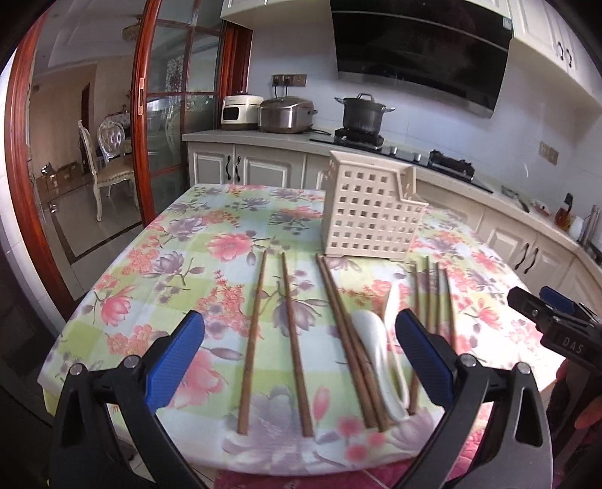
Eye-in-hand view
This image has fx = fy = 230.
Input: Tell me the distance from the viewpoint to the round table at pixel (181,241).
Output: 356 mm
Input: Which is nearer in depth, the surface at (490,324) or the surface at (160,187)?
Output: the surface at (490,324)
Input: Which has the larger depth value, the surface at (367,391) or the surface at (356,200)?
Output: the surface at (356,200)
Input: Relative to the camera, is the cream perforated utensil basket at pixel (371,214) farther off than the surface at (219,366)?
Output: yes
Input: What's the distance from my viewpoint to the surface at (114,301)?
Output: 226 mm
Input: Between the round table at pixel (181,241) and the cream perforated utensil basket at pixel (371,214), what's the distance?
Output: 306 mm
